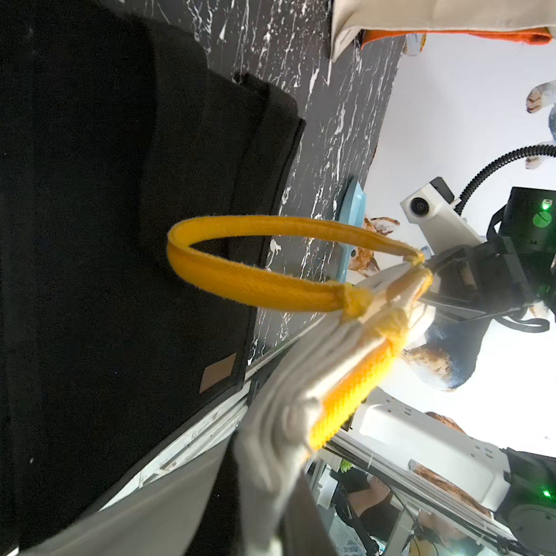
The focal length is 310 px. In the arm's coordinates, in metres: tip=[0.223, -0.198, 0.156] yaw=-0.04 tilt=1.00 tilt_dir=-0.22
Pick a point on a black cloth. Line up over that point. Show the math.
Black cloth: pixel (133, 143)
Going straight down, the gripper lands at: (30, 284)
Offset right in the picture ≈ 0.069 m
Offset up in the picture ≈ 0.050 m
Picture right, in the arm's axes = (cos(yaw), sin(yaw)) = (cos(-0.04), sin(-0.04)) = (0.999, -0.040)
Picture up, in the arm's axes = (-sin(yaw), cos(yaw)) = (0.040, 0.999)
Move = offset right × picture right + offset up × picture up = 0.069 × (0.999, -0.040) + 0.050 × (0.040, 0.999) = (0.071, 0.047) m
Goal = tip + move = (0.223, -0.198) + (0.071, 0.047) = (0.294, -0.151) m
Length of the move = √(0.071² + 0.047²) = 0.085 m
Lined up before moving (within 0.02 m)? 0.085 ≥ 0.02, so no
